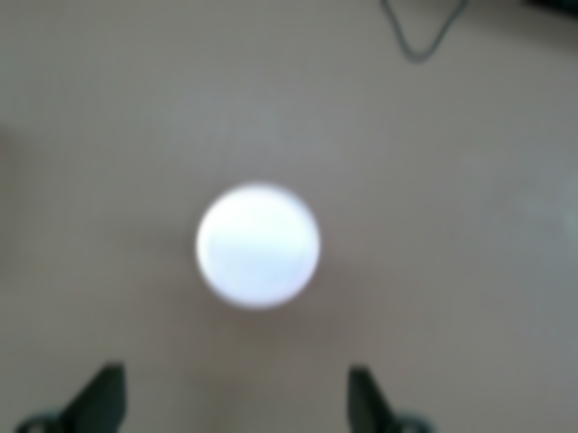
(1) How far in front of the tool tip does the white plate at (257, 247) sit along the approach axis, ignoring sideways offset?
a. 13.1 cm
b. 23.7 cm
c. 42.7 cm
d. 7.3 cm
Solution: c. 42.7 cm
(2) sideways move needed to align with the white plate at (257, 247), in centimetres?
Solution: 0.3 cm to the right.
